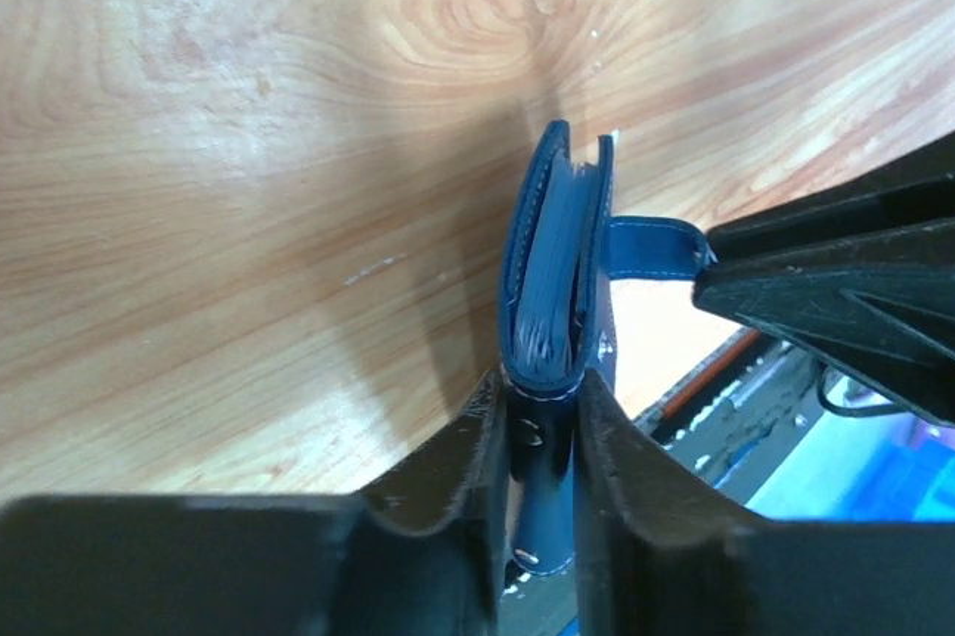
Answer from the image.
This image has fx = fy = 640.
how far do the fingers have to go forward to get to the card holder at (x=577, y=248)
1.8 centimetres

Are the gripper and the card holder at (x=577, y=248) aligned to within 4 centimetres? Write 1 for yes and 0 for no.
1

